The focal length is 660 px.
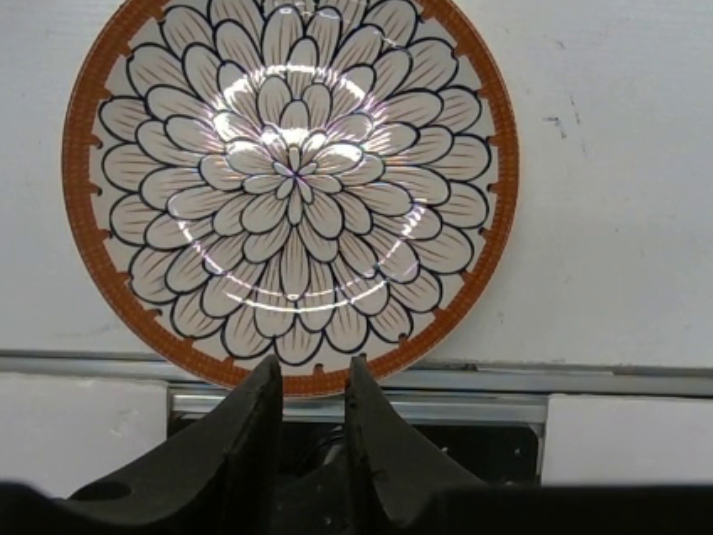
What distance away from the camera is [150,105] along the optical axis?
1.010 feet

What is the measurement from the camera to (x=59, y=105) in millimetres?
335

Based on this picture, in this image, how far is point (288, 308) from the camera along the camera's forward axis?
1.066ft

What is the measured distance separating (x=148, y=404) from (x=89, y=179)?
0.124 metres

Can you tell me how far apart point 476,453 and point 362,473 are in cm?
29.0

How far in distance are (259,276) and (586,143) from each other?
0.181 m

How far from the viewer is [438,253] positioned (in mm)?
318

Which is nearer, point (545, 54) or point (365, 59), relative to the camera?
point (365, 59)

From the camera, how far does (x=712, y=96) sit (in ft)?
1.129

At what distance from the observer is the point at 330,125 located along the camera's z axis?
320 millimetres

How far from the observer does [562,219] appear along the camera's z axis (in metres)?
0.349

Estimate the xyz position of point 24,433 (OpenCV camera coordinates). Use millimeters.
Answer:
(-181, 90, 348)

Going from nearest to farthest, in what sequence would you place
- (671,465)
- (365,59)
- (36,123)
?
(365,59)
(36,123)
(671,465)

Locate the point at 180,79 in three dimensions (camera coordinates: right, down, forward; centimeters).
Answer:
(-8.2, -8.7, 30.9)

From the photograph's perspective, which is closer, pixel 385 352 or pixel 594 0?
pixel 385 352

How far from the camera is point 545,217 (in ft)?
1.143

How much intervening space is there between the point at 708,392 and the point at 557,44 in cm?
20.6

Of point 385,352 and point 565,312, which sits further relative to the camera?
point 565,312

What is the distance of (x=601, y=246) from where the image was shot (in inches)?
13.82

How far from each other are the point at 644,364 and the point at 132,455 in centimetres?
28.4

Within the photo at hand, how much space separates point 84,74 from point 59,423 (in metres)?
0.184

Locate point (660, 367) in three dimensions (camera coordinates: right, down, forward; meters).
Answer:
(0.166, 0.055, 0.360)

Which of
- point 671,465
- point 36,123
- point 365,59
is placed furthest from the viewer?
point 671,465
